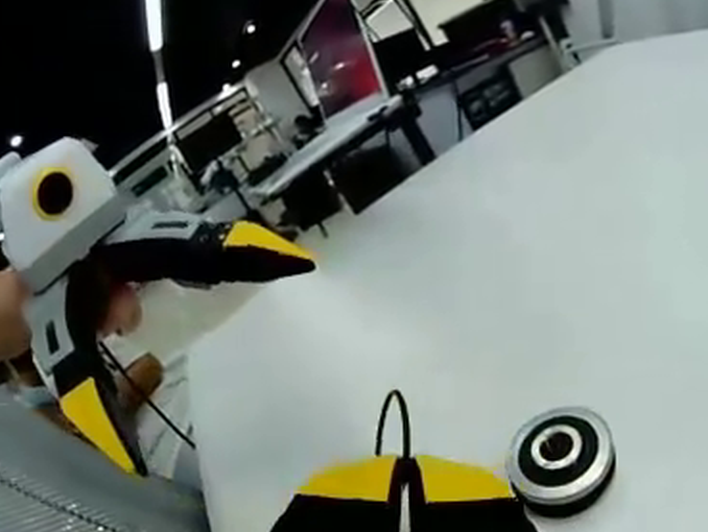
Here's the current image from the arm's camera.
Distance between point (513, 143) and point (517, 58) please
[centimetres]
189.0
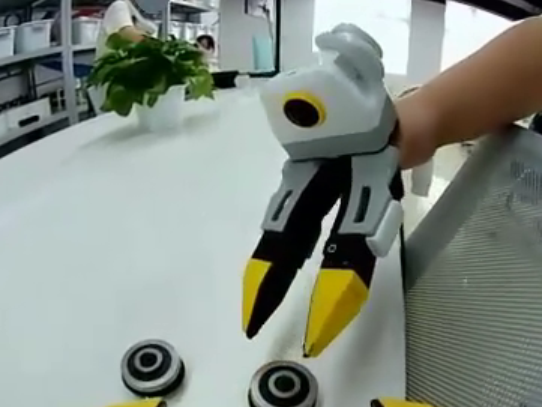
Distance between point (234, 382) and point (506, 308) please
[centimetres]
20.3
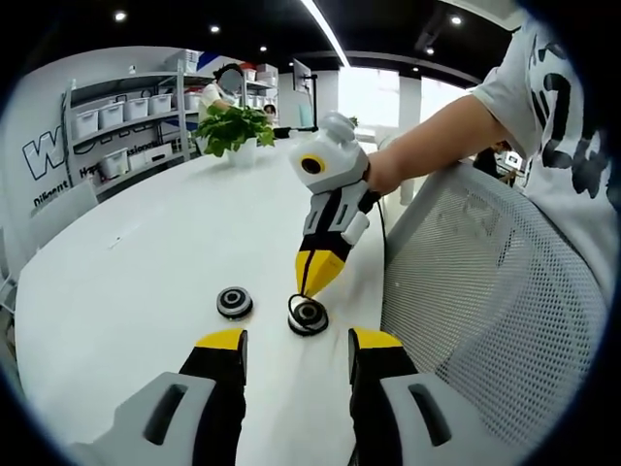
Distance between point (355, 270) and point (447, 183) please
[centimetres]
20.0
